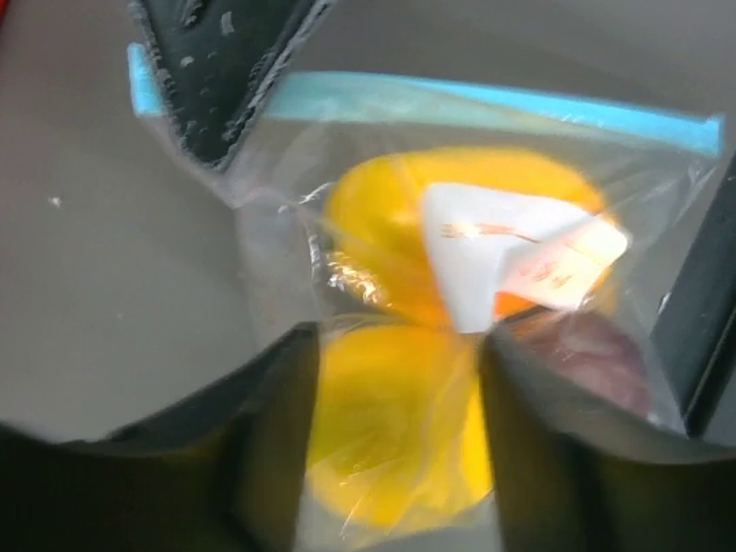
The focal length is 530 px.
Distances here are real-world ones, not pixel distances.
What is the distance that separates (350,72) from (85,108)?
14.1 cm

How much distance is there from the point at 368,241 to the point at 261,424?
86 mm

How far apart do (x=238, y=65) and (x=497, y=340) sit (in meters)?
0.090

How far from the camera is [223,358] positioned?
10.67 inches

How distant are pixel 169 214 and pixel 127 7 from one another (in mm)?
113

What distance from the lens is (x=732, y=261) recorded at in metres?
0.245

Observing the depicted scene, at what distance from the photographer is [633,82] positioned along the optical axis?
0.824 ft

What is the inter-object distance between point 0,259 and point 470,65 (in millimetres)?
263

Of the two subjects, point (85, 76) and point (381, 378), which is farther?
point (85, 76)

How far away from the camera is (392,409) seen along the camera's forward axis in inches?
6.52

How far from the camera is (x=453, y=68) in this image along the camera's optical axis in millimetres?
261

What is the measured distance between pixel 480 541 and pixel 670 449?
0.699 feet

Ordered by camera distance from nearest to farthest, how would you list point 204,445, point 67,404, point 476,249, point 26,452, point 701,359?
point 26,452 → point 204,445 → point 476,249 → point 701,359 → point 67,404

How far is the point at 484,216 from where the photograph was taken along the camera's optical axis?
155 millimetres

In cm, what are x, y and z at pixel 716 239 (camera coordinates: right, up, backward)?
(16.8, 1.7, -24.6)

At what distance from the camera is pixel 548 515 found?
7.5 centimetres

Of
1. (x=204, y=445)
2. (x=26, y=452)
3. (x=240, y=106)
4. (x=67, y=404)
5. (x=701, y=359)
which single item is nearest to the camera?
(x=26, y=452)

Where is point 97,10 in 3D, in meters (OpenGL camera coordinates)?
(-0.143, 0.141, -0.283)

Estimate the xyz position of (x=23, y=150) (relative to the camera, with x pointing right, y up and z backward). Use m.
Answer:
(-0.182, 0.067, -0.285)

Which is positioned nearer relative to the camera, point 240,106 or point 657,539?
point 657,539

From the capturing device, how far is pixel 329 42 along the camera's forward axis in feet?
0.880

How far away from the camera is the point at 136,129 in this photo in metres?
0.279

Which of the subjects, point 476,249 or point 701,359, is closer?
point 476,249
